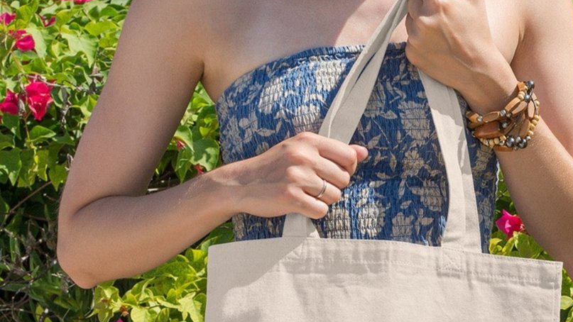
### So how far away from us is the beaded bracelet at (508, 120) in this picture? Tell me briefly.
4.9 feet or so.

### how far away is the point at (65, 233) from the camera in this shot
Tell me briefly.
Estimated at 5.2 feet.

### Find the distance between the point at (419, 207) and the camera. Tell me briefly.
Roughly 5.0 feet.

